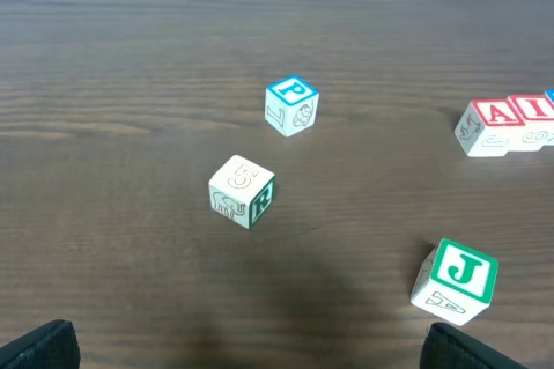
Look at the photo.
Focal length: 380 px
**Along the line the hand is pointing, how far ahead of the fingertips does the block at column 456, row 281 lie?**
3.3 inches

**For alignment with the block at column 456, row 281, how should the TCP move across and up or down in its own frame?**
Right 4.2 inches; down 1.8 inches

